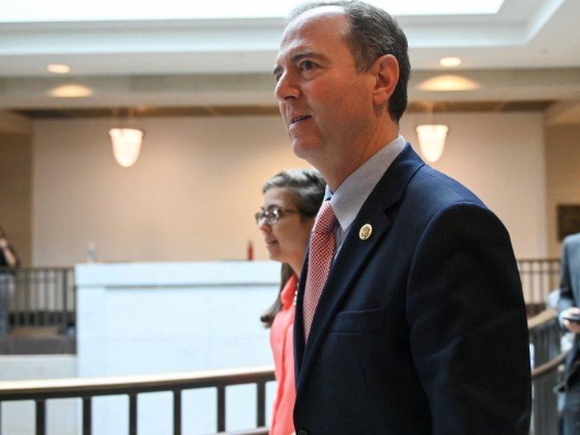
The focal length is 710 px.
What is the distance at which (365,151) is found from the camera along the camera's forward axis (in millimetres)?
1249

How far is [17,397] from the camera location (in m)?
2.42

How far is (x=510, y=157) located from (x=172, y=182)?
5.93 m

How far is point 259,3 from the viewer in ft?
24.5

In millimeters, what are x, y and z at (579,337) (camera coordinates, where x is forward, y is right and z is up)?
(3491, 1425, -593)

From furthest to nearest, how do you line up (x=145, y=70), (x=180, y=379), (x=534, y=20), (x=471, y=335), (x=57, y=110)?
(x=57, y=110)
(x=145, y=70)
(x=534, y=20)
(x=180, y=379)
(x=471, y=335)

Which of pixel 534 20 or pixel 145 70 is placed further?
pixel 145 70

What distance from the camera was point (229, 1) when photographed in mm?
7466

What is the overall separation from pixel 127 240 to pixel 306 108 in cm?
1172

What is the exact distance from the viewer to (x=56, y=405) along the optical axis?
977 cm

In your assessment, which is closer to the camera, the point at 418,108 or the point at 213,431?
the point at 213,431

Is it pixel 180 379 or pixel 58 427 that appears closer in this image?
pixel 180 379

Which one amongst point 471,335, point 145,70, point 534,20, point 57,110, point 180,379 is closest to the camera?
point 471,335

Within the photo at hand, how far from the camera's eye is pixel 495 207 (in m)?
12.1

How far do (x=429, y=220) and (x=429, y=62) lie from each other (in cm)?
798

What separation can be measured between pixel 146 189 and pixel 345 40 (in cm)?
1165

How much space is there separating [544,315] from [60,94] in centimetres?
689

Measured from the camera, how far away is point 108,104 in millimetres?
10042

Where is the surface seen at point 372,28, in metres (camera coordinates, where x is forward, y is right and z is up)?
(1.22, 0.14, 0.33)

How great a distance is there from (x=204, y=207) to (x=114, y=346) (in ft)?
12.9

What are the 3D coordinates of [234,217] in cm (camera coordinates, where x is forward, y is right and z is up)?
(1246, -99, 0)

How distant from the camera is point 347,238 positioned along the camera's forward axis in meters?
1.19

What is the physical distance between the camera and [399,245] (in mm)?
1099
